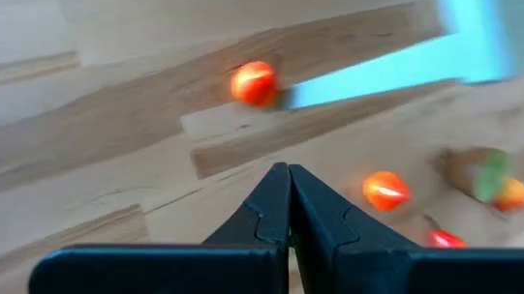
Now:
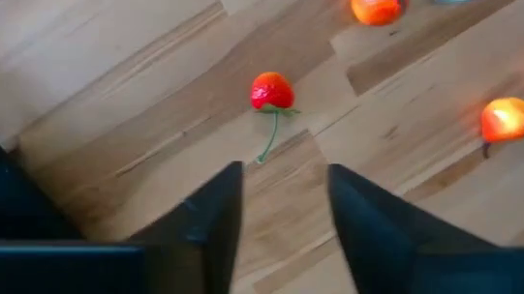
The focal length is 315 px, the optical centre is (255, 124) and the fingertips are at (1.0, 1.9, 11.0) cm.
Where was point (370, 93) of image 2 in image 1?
[213, 179]
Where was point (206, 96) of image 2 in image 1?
[27, 142]
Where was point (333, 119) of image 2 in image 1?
[170, 198]
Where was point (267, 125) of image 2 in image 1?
[93, 190]
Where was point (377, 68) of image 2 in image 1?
[223, 155]
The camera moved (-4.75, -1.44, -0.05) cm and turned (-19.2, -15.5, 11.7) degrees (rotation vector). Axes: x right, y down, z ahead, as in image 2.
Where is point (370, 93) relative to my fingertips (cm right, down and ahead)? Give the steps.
Match in image 1: (213, 179)
Lens distortion: small
With the camera's turn undone = (213, 179) rotated by (19.2, 15.5, -11.7) degrees = (300, 71)
Disparity in x = 300 - 370 = -70 px
Pixels from centre = 300 - 255 = 45 px
Depth = (focal length · move right - pixels from centre · move ahead) / disparity = (315 · (-4.75) - 45 · (-0.05)) / (-70) = (-1496.25 - (-2.25)) / (-70) = -1494 / (-70) = 21.3 cm
Right of the camera = (x - centre x) · depth / focal length = (370 - 255) · 21.3 / 315 = 7.8 cm
Down from the camera = (y - centre y) · depth / focal length = (93 - 124) · 21.3 / 315 = -2.1 cm
Offset = (right, down, depth) - fingertips = (7.8, -2.1, 21.3) - (1.0, 1.9, 11.0) = (6.8, -4.0, 10.3) cm
Between the fingers? no
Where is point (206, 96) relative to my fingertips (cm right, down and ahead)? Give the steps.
Match in image 1: (27, 142)
Lens distortion: small
With the camera's turn undone = (27, 142) rotated by (19.2, 15.5, -11.7) degrees = (133, 72)
Disparity in x = 133 - 206 = -73 px
Pixels from centre = 133 - 255 = -122 px
Depth = (focal length · move right - pixels from centre · move ahead) / disparity = (315 · (-4.75) - (-122) · (-0.05)) / (-73) = (-1496.25 - 6.1) / (-73) = -1502.35 / (-73) = 20.6 cm
Right of the camera = (x - centre x) · depth / focal length = (206 - 255) · 20.6 / 315 = -3.2 cm
Down from the camera = (y - centre y) · depth / focal length = (96 - 124) · 20.6 / 315 = -1.8 cm
Offset = (right, down, depth) - fingertips = (-3.2, -1.8, 20.6) - (1.0, 1.9, 11.0) = (-4.2, -3.7, 9.6) cm
Between the fingers? no
